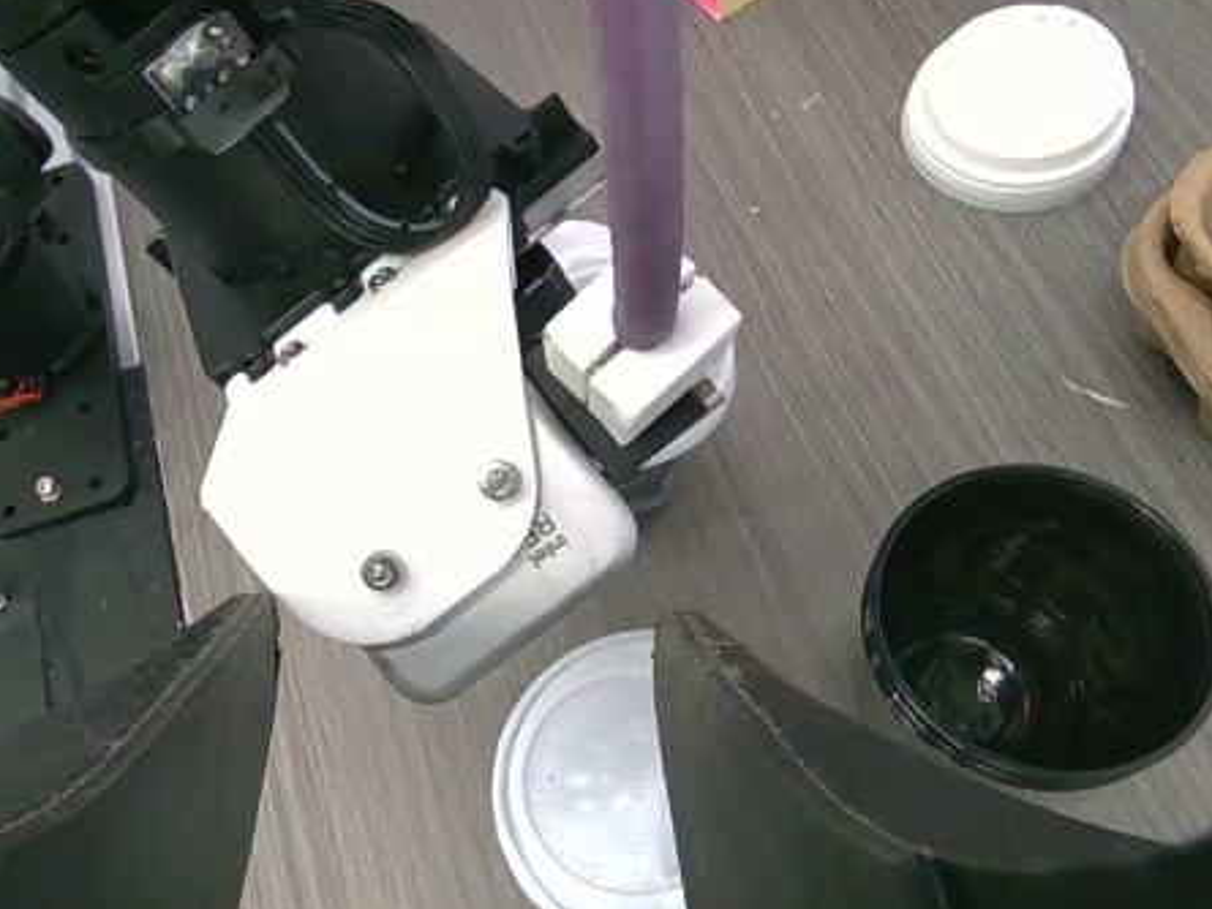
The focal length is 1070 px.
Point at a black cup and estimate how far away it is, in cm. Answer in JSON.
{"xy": [1041, 616], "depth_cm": 34.0}
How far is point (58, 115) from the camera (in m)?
0.175
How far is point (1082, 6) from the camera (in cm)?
49.2
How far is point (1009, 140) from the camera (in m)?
0.439
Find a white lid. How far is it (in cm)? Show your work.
Pixel: (1025, 104)
Edge pixels: (1018, 6), (1018, 210)
Apparent size = 210 - 6 = 204 px
Real size ≈ 9.0 cm
Distance = focal length * real size / apparent size = 1070 * 9.0 / 204 = 47.2 cm
